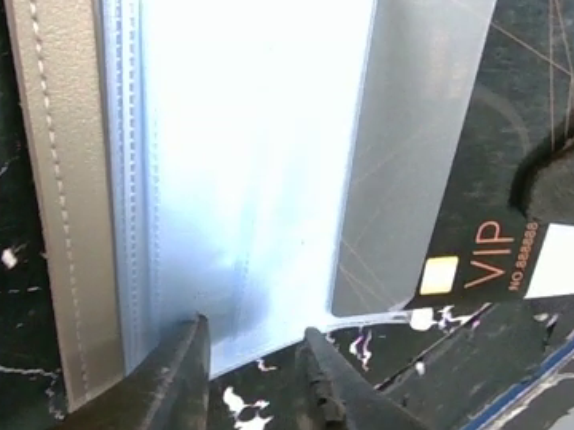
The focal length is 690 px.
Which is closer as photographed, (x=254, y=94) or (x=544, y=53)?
(x=254, y=94)

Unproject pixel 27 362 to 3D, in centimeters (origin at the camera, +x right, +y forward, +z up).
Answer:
(-5.2, 13.5, -3.0)

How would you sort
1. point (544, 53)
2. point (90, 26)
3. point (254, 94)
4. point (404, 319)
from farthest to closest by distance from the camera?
point (404, 319) > point (544, 53) > point (254, 94) > point (90, 26)

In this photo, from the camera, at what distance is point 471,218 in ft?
0.549

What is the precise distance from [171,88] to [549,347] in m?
0.226

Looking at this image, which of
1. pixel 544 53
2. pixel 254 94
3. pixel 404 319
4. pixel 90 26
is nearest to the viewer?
pixel 90 26

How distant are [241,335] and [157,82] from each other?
67 millimetres

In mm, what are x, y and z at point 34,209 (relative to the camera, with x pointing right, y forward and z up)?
(-45, 120, 1)

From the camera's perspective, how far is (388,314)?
7.00 inches

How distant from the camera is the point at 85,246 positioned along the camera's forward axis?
125 millimetres

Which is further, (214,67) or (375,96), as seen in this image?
(375,96)

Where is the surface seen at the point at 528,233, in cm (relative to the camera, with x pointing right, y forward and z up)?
(6.0, 17.4, -0.5)

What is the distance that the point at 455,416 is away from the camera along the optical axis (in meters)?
0.269

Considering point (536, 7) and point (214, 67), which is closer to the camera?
point (214, 67)

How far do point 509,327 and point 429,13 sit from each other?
0.157m

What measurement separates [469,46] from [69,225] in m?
0.087

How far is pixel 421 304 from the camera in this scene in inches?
7.02

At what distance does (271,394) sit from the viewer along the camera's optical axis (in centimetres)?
18.8

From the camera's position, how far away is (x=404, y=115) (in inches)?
5.85

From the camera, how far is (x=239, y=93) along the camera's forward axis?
0.424 feet

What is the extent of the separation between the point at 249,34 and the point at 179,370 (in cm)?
6.0

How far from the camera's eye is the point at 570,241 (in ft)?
0.590

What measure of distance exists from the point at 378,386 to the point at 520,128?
3.96 inches
